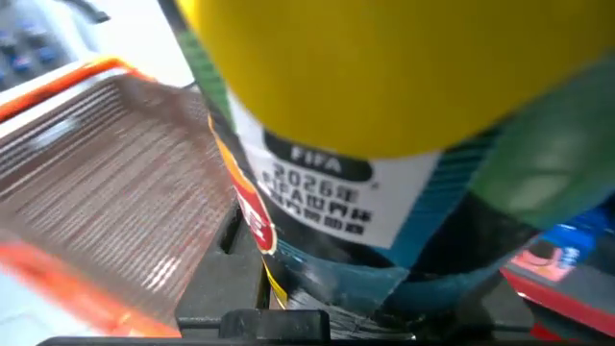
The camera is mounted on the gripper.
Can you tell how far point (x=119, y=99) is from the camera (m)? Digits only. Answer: 0.634
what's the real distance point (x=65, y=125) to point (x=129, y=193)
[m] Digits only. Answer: 0.194
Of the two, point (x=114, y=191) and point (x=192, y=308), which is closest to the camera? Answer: point (x=192, y=308)
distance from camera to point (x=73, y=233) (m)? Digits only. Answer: 0.477
